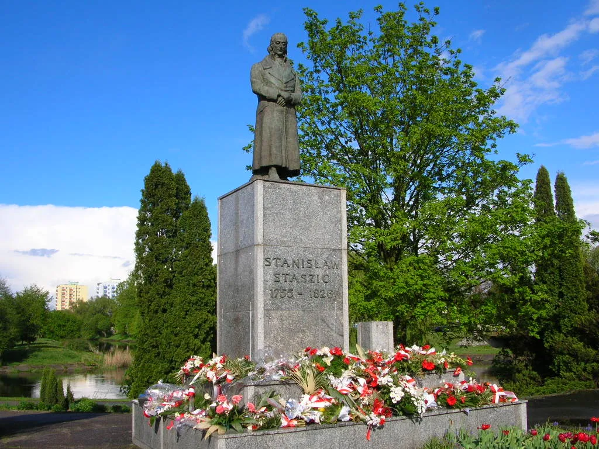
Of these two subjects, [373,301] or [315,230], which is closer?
[315,230]

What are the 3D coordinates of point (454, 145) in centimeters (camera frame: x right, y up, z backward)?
(448, 230, -1659)

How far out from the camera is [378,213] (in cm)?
1636

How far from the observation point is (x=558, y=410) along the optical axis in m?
10.8

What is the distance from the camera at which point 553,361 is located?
18.3 m

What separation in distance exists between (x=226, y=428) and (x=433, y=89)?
542 inches

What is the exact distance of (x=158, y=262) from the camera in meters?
23.3

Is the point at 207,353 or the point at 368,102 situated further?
the point at 207,353

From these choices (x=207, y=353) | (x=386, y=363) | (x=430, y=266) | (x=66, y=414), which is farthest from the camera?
(x=207, y=353)

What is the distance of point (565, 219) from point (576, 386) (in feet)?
19.7

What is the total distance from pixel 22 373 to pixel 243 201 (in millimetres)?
35987

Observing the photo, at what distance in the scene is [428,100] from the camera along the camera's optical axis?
15.9 metres

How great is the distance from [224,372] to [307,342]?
1.21 m

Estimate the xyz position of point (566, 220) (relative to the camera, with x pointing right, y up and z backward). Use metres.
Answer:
(8.80, 0.13, -18.89)

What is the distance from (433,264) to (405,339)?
2.68 meters

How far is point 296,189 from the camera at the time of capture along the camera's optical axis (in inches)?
279

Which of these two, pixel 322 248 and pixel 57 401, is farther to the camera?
pixel 57 401

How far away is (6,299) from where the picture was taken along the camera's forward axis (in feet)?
160

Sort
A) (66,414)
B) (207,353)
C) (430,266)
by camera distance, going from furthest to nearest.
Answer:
1. (207,353)
2. (430,266)
3. (66,414)

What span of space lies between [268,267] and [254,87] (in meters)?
2.44

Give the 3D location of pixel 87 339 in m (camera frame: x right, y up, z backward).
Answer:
(-24.38, -13.28, -65.88)

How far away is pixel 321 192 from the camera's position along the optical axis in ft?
23.9

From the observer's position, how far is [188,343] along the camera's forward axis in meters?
22.3
